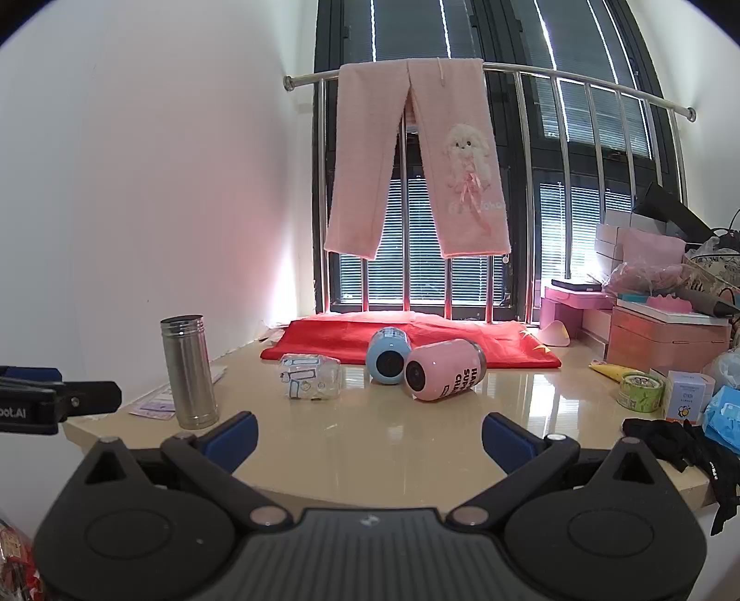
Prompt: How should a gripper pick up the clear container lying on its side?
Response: Grip it gently around the middle of its body and lift slowly so that it doesn't roll or crack.

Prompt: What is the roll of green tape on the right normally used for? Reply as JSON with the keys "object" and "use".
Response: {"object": "roll of green tape", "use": "sticking or sealing things together"}

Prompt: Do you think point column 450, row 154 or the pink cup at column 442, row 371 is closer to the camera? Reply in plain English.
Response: The pink cup at column 442, row 371, by the look of it.

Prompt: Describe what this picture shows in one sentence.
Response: A black gripper with blue pads faces a glossy ledge by a barred window, with several drink containers on it, clutter to the right and pink trousers hanging from the rail.

